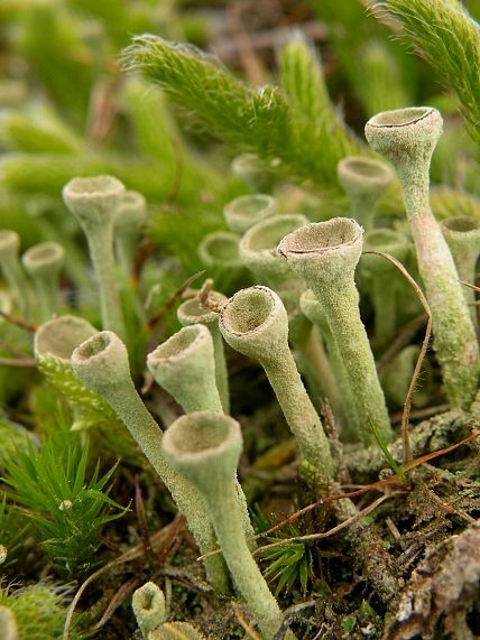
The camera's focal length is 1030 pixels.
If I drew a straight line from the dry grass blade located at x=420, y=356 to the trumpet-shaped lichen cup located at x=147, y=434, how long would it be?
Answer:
23 mm or so.
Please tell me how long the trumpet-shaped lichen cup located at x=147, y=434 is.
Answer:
It's about 23 mm long.
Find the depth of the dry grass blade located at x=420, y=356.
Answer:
Approximately 86 mm.
